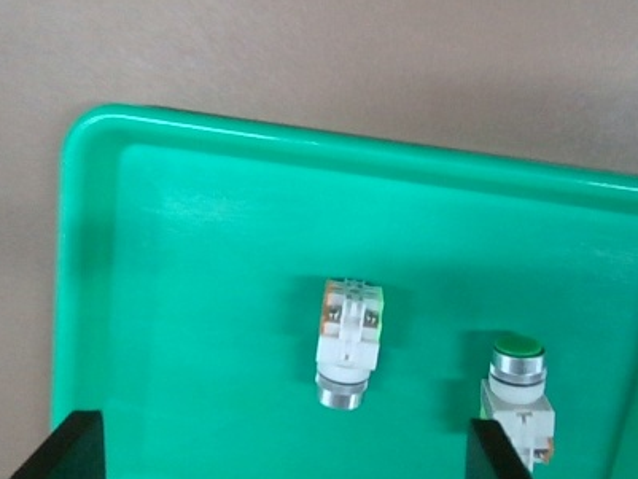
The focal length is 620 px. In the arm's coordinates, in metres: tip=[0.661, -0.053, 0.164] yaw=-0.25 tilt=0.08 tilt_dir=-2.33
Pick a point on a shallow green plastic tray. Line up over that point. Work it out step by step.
Shallow green plastic tray: pixel (209, 225)
Going straight down, the gripper lands at: (318, 287)
Error right in the picture ≈ -0.059 m
Error up in the picture ≈ 0.032 m
Picture right, in the arm's axes = (cos(yaw), sin(yaw)) = (cos(-0.25), sin(-0.25)) = (0.969, -0.247)
Picture up, in the arm's axes = (-sin(yaw), cos(yaw)) = (0.247, 0.969)
Move = error right · picture right + error up · picture up = -0.059 · (0.969, -0.247) + 0.032 · (0.247, 0.969) = (-0.049, 0.046) m
Goal = tip + move = (0.661, -0.053) + (-0.049, 0.046) = (0.612, -0.007) m
Length of the move = √((-0.049)² + 0.046²) = 0.067 m
Lined up already (within 0.02 m)? 0.067 ≥ 0.02, so no
